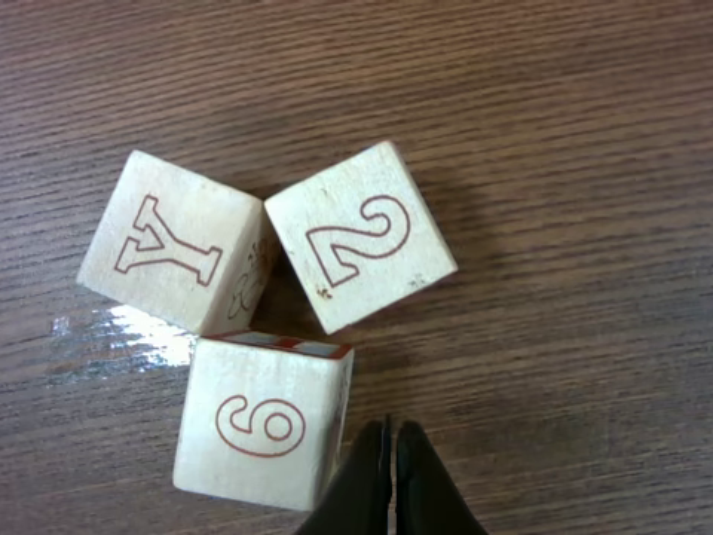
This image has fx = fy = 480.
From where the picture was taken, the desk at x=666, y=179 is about 4.7 in away.
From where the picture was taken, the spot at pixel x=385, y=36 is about 5.1 in away.
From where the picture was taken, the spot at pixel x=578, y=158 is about 4.8 in away.
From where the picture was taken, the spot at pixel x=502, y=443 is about 4.7 in away.
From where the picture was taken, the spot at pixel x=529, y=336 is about 4.7 in away.
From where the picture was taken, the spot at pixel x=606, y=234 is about 4.7 in away.
